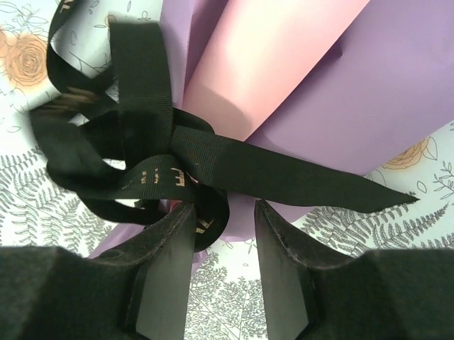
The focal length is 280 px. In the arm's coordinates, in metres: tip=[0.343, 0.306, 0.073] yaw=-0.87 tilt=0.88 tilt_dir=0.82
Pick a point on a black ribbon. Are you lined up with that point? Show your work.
Black ribbon: pixel (167, 148)
Where the gripper would land if lowered vertically: (225, 204)
Error right in the image ≈ -0.029 m
Error up in the image ≈ 0.029 m
Image right, in the arm's axes = (cos(yaw), sin(yaw)) = (cos(-0.87), sin(-0.87)) = (0.645, -0.764)
Image up, in the arm's axes = (-sin(yaw), cos(yaw)) = (0.764, 0.645)
Move = error right × image right + error up × image up = -0.029 × (0.645, -0.764) + 0.029 × (0.764, 0.645) = (0.003, 0.041) m
New position = tip + move = (0.343, 0.306) + (0.003, 0.041) = (0.346, 0.347) m
Length of the move = √(0.003² + 0.041²) = 0.041 m
Lined up (within 0.02 m)? 0.041 ≥ 0.02, so no
